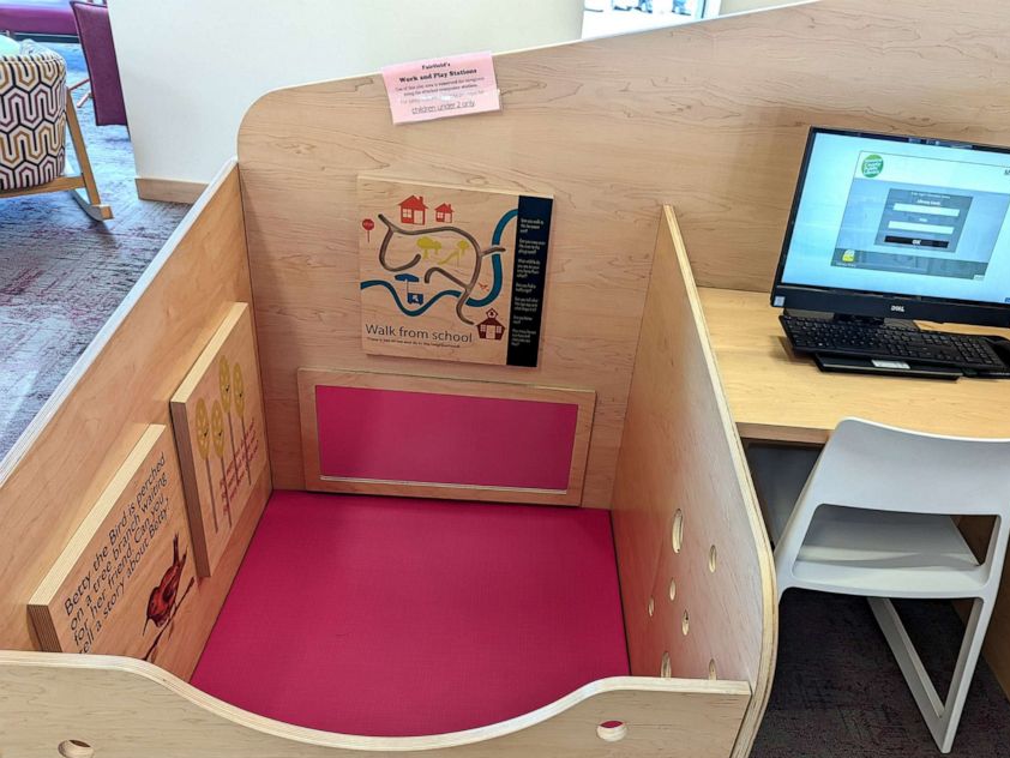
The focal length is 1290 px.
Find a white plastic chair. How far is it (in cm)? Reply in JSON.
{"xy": [907, 536], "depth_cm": 251.7}
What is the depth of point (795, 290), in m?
2.481
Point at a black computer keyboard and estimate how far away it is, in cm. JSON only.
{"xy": [889, 343], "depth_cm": 250.0}
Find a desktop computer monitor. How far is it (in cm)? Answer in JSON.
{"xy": [917, 228], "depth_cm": 244.1}
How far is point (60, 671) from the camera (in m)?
1.695
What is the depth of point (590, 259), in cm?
264.3
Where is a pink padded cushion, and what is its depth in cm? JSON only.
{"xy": [414, 614], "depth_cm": 255.7}
